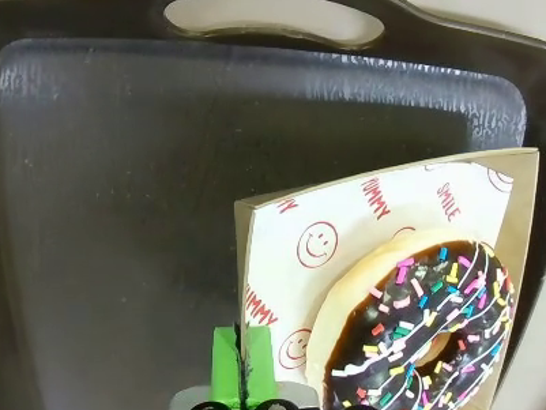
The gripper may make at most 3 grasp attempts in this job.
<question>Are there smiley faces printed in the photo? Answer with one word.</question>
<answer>Yes</answer>
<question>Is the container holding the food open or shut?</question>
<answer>The container is open, so the food inside can be seen.</answer>
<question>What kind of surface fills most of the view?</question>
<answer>It is a dark, flat tray-like surface with a handle opening at the top.</answer>
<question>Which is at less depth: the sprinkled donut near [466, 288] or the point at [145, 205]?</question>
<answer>the sprinkled donut near [466, 288]</answer>
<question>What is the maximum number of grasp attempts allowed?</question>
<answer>At most 3 grasp attempts are allowed.</answer>
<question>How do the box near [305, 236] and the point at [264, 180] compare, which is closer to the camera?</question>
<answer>the box near [305, 236]</answer>
